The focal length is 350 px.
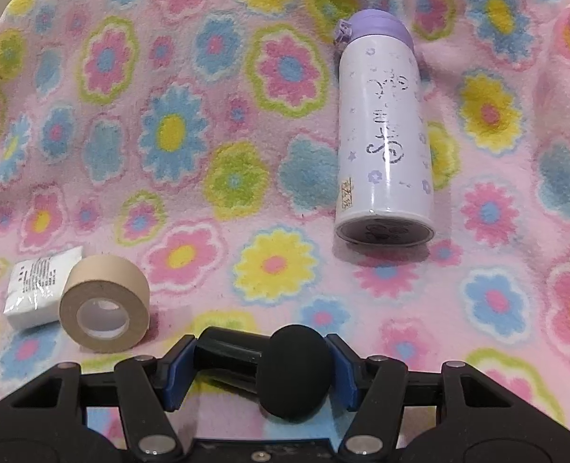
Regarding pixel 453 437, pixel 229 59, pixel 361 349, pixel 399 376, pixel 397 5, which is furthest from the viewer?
pixel 397 5

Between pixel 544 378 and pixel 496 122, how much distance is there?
182 mm

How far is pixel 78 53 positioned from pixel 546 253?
1.305 feet

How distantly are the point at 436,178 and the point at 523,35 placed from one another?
140 mm

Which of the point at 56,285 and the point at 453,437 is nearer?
the point at 453,437

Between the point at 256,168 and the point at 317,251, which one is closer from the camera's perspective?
the point at 317,251

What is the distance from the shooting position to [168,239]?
9.88 inches

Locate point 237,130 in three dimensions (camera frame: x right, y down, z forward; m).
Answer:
(-0.034, -0.075, 0.254)

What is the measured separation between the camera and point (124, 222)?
26.8 centimetres

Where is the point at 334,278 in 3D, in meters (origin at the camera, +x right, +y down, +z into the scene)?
(0.029, 0.028, 0.205)

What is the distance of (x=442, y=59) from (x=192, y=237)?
24.0 cm

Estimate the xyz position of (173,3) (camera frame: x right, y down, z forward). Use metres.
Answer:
(-0.089, -0.194, 0.241)

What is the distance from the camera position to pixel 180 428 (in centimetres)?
12.3

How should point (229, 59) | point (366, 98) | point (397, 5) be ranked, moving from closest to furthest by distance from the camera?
1. point (366, 98)
2. point (229, 59)
3. point (397, 5)

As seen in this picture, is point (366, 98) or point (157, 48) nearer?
point (366, 98)

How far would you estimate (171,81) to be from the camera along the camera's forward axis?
0.255 m

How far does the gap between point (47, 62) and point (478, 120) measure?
15.28 inches

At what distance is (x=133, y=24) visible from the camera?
0.248m

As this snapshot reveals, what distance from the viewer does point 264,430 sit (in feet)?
0.391

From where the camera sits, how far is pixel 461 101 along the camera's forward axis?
9.36 inches

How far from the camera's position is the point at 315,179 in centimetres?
24.9

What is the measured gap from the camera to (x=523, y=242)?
0.181 m

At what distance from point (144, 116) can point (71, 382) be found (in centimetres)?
24.1
